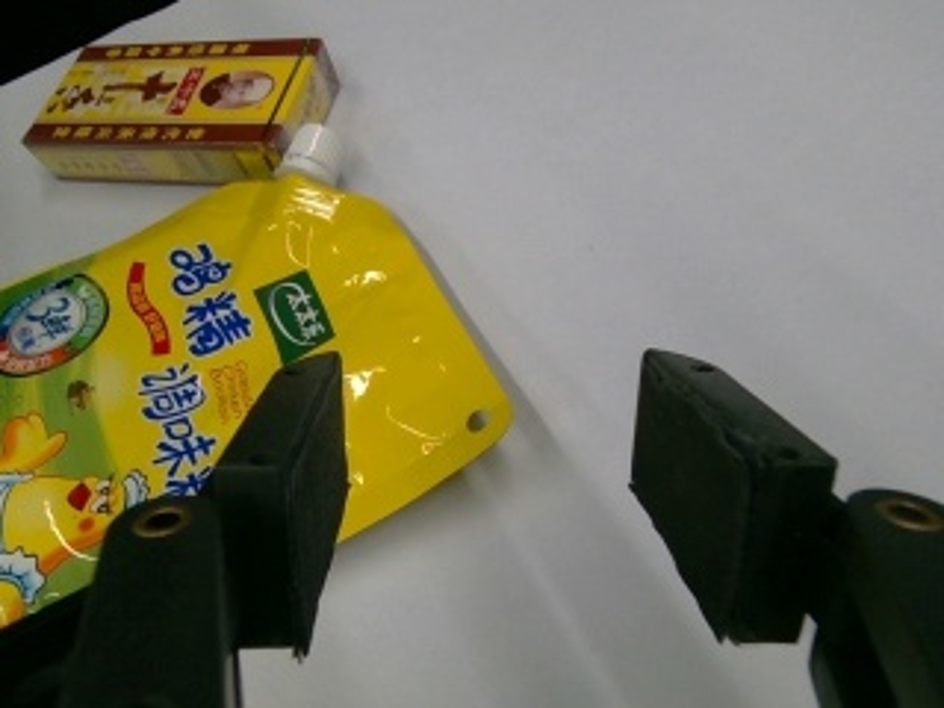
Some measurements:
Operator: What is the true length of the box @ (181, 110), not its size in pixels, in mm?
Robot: Around 124 mm, longest side.
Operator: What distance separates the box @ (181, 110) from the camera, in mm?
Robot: It's 251 mm away.
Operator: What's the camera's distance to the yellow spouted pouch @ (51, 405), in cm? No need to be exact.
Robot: The depth is 20 cm.
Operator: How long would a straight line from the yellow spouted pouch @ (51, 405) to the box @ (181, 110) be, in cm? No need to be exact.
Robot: It's about 12 cm.
